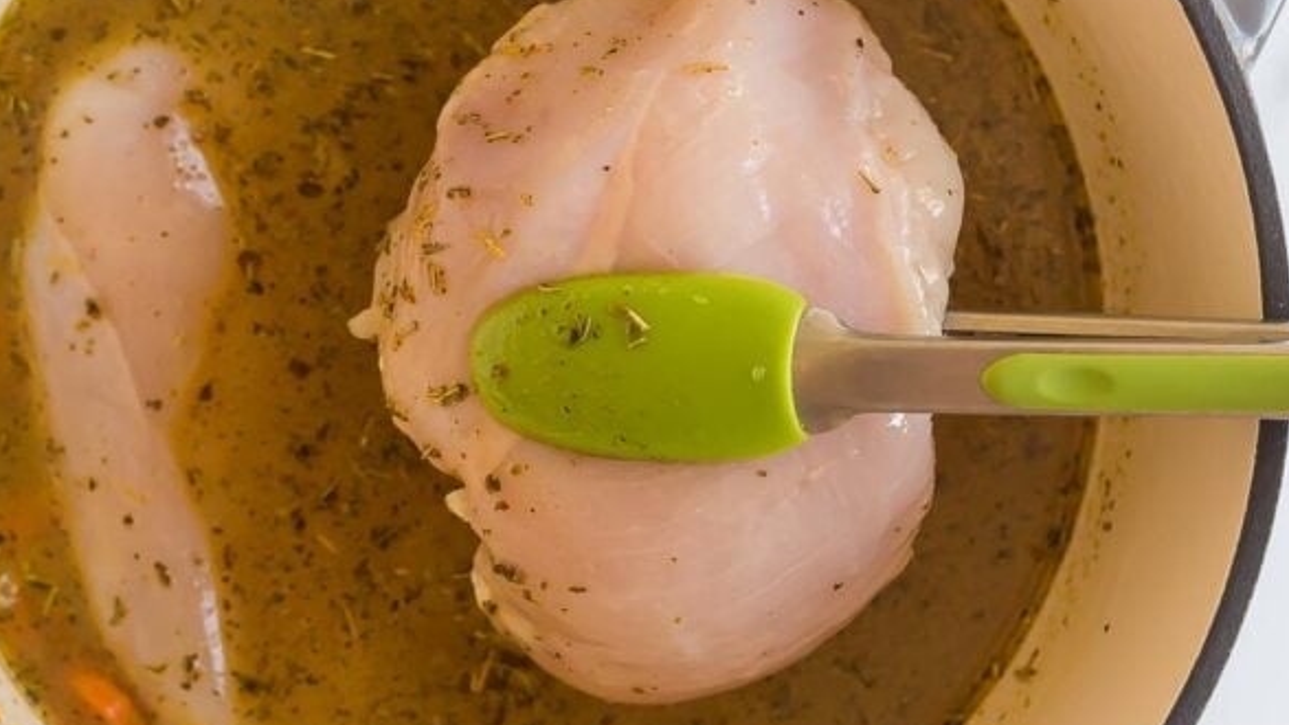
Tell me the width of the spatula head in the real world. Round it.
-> 3 cm
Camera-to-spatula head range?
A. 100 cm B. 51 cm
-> B
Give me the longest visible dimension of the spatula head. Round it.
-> 5 cm
